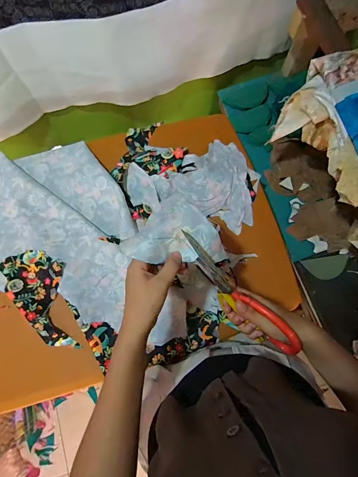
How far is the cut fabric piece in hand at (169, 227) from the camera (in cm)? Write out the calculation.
Edges: (119, 245), (223, 246)
True size ≈ 13.9 cm
Apparent size = √((223 - 119)² + (246 - 245)²) = 104 px
Focal length ≈ 290 px
Depth = focal length × true size / apparent size = 290 × 13.9 / 104 = 38.8 cm
